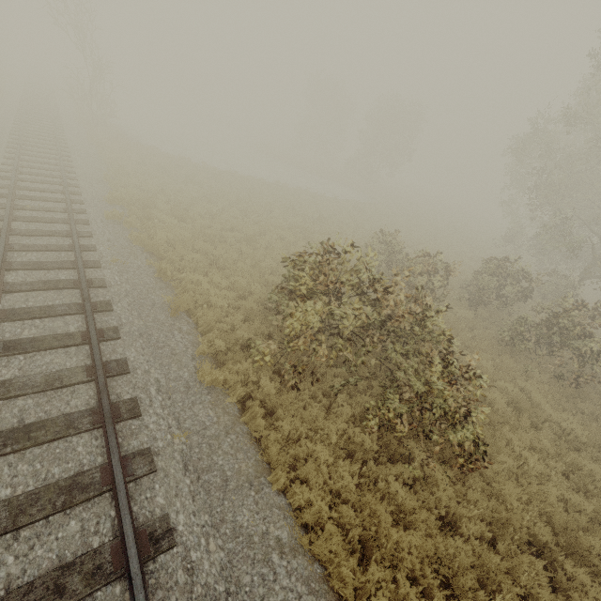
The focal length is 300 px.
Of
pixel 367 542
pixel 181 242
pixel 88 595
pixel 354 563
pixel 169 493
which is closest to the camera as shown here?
pixel 88 595

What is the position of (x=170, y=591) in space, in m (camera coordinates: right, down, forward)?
(-1.51, 3.37, 3.48)

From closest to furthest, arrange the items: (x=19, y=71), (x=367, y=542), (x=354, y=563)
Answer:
(x=354, y=563)
(x=367, y=542)
(x=19, y=71)

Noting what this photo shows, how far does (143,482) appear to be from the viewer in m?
4.32

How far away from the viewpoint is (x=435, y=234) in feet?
93.3

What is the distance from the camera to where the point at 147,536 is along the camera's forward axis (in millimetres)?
3789

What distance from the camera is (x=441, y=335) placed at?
695 cm

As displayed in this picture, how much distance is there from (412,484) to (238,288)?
729cm

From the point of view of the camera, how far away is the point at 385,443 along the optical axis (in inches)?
253

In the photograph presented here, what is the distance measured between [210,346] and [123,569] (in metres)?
4.65

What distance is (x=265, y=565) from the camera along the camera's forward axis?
4035 mm

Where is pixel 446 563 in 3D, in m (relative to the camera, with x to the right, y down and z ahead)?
(2.32, 4.18, 4.77)

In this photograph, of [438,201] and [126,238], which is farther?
[438,201]

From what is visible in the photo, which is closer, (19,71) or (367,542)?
(367,542)

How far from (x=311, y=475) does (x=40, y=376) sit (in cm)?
505

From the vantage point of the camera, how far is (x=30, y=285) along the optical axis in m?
6.97
